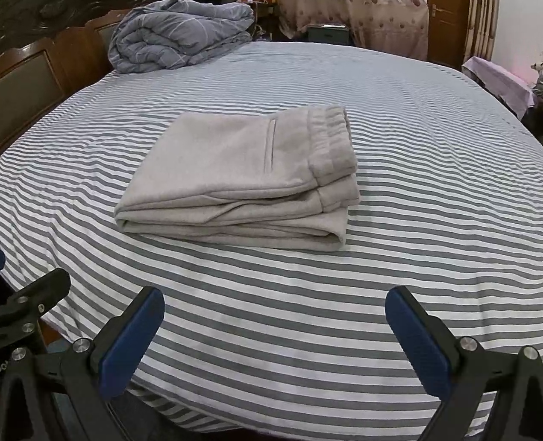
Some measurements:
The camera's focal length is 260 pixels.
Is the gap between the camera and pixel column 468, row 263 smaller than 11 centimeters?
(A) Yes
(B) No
(B)
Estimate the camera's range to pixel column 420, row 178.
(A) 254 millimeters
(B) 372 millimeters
(B)
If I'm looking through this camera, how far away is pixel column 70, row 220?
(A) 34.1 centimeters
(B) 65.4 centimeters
(A)
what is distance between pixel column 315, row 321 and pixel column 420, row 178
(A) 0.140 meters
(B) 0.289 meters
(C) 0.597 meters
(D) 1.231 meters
(B)
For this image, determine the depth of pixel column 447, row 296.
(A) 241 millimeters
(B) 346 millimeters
(A)
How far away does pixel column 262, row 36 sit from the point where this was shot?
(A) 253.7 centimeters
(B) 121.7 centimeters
(A)
